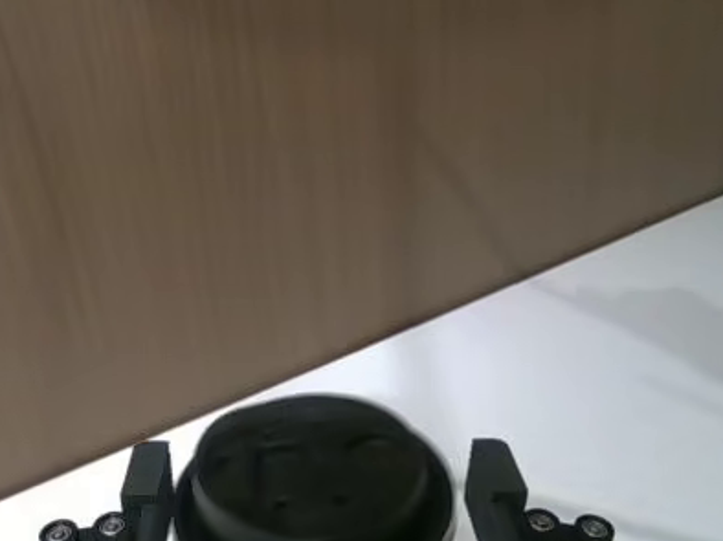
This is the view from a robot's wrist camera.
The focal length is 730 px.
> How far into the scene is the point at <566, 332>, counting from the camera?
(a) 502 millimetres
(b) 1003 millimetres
(a) 502 millimetres
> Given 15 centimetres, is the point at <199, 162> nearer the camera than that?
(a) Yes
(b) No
(b) No
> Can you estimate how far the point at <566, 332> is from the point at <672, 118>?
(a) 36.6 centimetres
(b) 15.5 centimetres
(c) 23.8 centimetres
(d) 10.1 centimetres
(c) 23.8 centimetres
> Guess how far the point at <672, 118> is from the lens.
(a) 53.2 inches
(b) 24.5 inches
(b) 24.5 inches
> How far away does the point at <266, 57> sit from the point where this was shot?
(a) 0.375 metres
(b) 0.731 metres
(a) 0.375 metres
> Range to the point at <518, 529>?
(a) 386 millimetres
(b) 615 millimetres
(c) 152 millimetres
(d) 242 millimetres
(c) 152 millimetres
